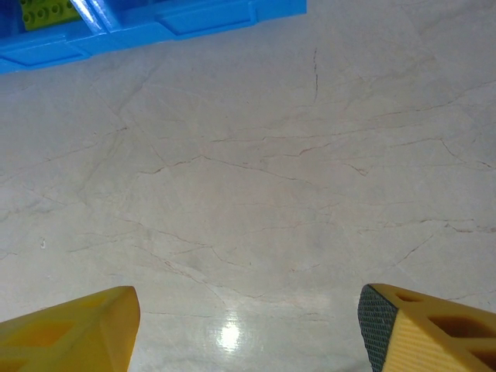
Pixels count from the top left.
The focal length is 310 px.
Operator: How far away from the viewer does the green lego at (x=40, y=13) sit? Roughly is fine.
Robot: 29 cm from the camera.
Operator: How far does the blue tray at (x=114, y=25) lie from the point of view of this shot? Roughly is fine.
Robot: It's 23 cm away.
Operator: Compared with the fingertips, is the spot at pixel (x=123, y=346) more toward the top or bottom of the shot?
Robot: The spot at pixel (x=123, y=346) is closer to the bottom edge than the fingertips.
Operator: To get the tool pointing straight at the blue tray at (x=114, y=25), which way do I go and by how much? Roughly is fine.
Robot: Needs 10 cm left and 8 cm up to point at the blue tray at (x=114, y=25).
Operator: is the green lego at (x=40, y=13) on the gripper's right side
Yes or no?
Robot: no
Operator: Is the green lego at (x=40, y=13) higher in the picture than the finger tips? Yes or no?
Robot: Yes.
